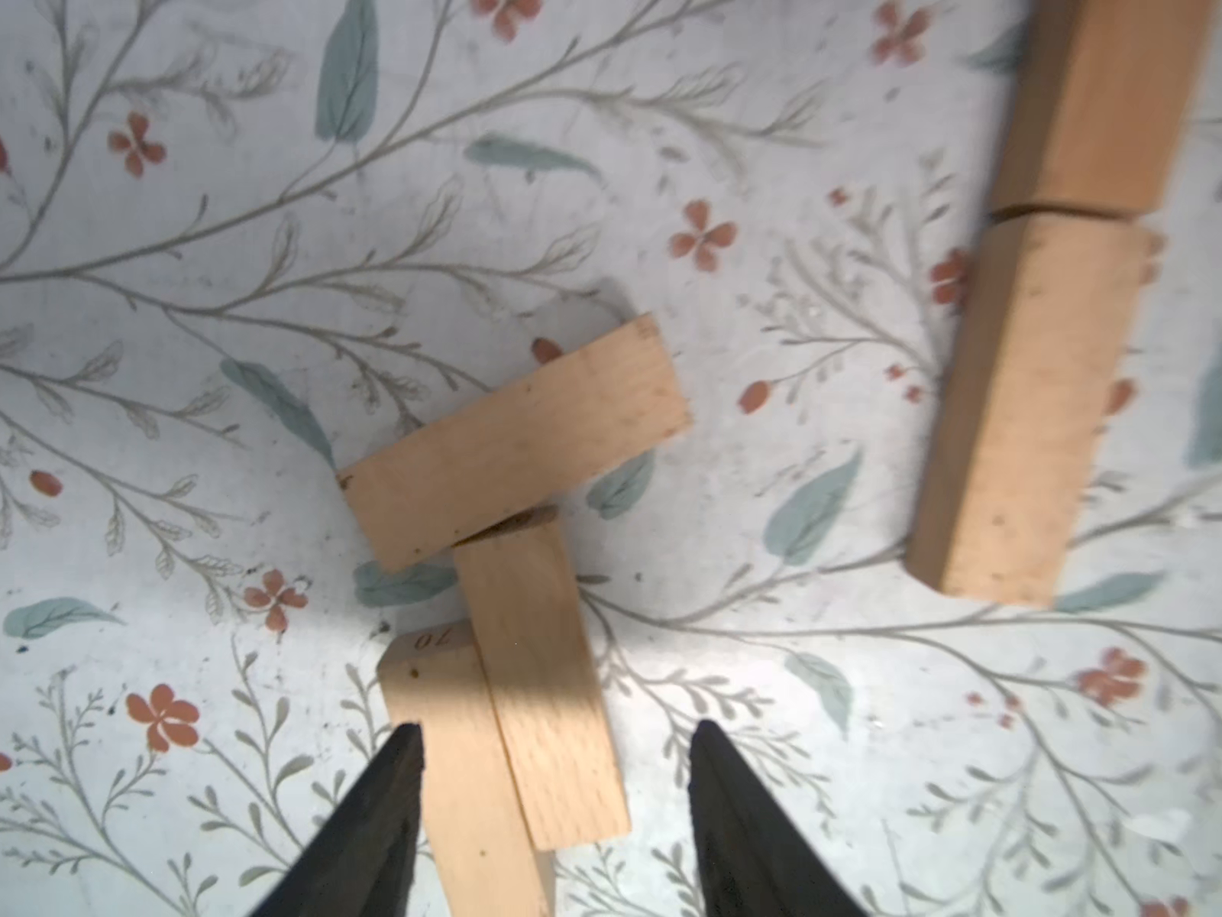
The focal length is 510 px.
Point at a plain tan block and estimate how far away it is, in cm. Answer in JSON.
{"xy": [1058, 269], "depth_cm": 10.0}
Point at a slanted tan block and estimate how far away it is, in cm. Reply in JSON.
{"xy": [1114, 55], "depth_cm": 9.5}
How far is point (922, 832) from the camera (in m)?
0.135
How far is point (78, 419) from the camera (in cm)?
12.4
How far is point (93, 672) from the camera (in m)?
0.135
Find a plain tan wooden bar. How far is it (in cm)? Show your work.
Location: (600, 406)
Edges: (360, 524), (674, 368)
Apparent span = sqrt((674 - 360)^2 + (524 - 368)^2) = 351 px
Physical span ≈ 7.4 cm
Depth = focal length * physical span / apparent span = 510 * 7.4 / 351 = 10.8 cm
